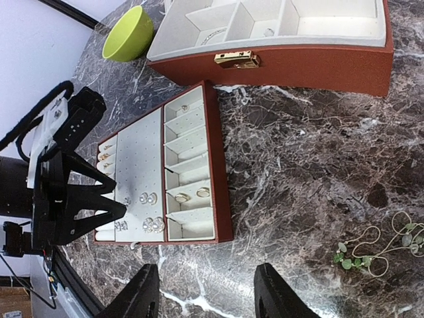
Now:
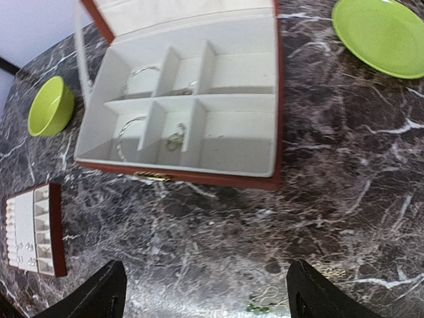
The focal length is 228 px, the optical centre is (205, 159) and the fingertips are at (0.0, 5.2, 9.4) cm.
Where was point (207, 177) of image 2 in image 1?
[304, 50]
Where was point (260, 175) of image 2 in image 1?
[370, 44]
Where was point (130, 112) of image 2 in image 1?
[213, 25]
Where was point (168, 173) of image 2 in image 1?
[255, 50]
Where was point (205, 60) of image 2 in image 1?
out of view
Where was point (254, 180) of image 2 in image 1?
[362, 56]
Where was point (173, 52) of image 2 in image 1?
out of view
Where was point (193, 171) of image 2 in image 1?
[287, 42]
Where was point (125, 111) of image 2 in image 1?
[208, 25]
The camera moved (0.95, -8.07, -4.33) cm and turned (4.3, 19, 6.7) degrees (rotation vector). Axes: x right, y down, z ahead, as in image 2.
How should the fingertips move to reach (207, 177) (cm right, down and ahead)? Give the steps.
In image 1: (304, 50)
Lens distortion: too large to triangulate
Estimated depth ≈ 18.8 cm
Right of the camera = (x - centre x) × depth / focal length = (207 - 205) × 18.8 / 228 = 0.2 cm
Down from the camera = (y - centre y) × depth / focal length = (177 - 159) × 18.8 / 228 = 1.5 cm
From the fingertips = (right, down, depth) - fingertips = (0.2, 1.5, 18.8) - (0.0, 5.2, 9.4) = (0.2, -3.7, 9.4) cm
Would the fingertips close on that exact spot? no
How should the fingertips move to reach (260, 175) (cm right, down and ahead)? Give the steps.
In image 1: (370, 44)
Lens distortion: too large to triangulate
Estimated depth ≈ 16.8 cm
Right of the camera = (x - centre x) × depth / focal length = (260 - 205) × 16.8 / 228 = 4.1 cm
Down from the camera = (y - centre y) × depth / focal length = (175 - 159) × 16.8 / 228 = 1.2 cm
From the fingertips = (right, down, depth) - fingertips = (4.1, 1.2, 16.8) - (0.0, 5.2, 9.4) = (4.1, -4.0, 7.4) cm
Would the fingertips close on that exact spot? no
